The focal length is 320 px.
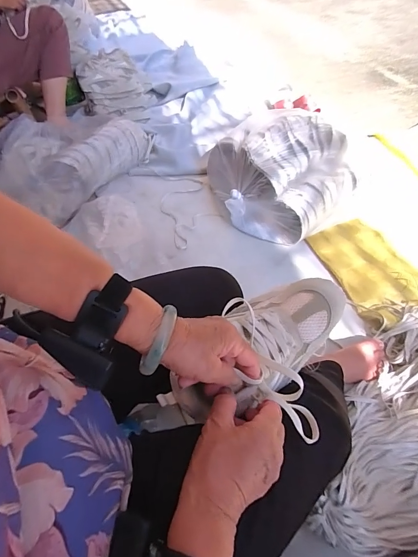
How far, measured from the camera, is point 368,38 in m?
1.72

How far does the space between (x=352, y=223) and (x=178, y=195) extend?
1.849 ft

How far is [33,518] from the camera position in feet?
0.75

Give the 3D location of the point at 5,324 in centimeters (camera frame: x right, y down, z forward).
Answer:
(-23.1, 5.0, 37.1)

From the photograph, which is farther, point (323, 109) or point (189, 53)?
point (189, 53)

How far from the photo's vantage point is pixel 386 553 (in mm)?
607

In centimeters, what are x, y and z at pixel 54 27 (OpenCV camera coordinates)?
(-51.8, -84.2, 100.6)

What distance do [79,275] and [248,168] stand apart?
745 millimetres

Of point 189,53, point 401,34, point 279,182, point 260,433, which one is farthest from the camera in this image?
point 401,34

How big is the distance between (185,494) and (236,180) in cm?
84.1

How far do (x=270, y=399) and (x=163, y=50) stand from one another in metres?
1.81

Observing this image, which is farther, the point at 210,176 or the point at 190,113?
the point at 190,113

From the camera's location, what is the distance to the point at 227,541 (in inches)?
9.95

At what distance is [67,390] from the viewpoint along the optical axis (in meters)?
0.31

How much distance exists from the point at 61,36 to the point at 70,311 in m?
1.21

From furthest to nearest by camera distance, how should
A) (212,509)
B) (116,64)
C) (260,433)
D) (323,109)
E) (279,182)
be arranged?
1. (323,109)
2. (116,64)
3. (279,182)
4. (260,433)
5. (212,509)

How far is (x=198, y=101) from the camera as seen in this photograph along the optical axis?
4.454 ft

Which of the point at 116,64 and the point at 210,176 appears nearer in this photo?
the point at 210,176

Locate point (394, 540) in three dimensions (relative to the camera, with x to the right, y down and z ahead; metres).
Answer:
(0.315, 0.441, 0.601)

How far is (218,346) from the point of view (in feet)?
1.02

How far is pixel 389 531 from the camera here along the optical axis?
0.60 m

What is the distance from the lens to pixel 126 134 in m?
1.07

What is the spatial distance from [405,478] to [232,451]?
53.6cm
